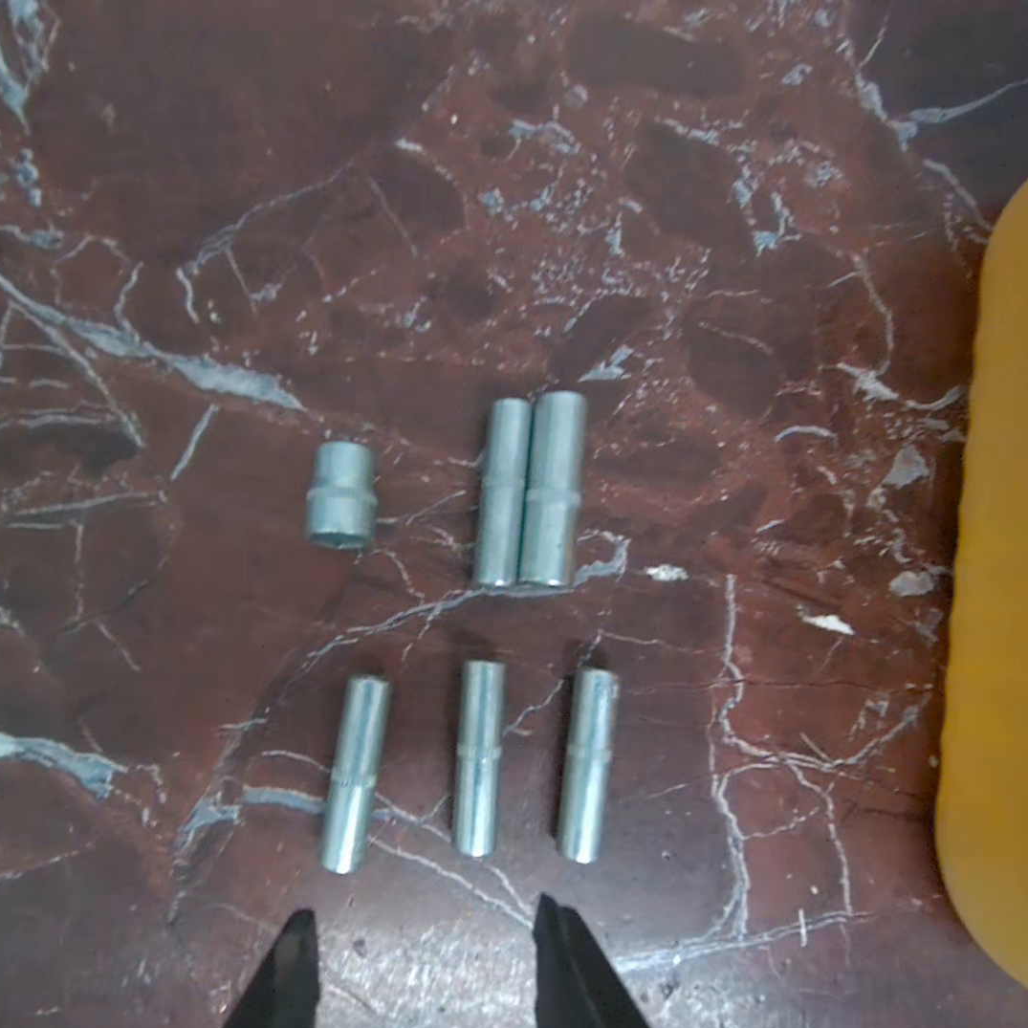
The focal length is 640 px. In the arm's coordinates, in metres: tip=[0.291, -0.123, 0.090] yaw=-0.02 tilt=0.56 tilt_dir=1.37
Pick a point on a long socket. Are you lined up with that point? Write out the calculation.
Long socket: pixel (365, 699)
Going straight down, the gripper lands at: (397, 798)
Gap right in the picture: about -0.008 m
Gap up in the picture: about 0.025 m
Picture right, in the arm's axes = (cos(yaw), sin(yaw)) = (cos(-0.02), sin(-0.02)) = (1.000, -0.020)
Picture up, in the arm's axes = (-sin(yaw), cos(yaw)) = (0.020, 1.000)
Move = gap right * picture right + gap up * picture up = -0.008 * (1.000, -0.020) + 0.025 * (0.020, 1.000) = (-0.007, 0.025) m
New position = tip + move = (0.291, -0.123) + (-0.007, 0.025) = (0.284, -0.098) m
Length of the move = sqrt((-0.007)^2 + 0.025^2) = 0.026 m
Lined up (within 0.02 m)? 0.026 >= 0.02, so no
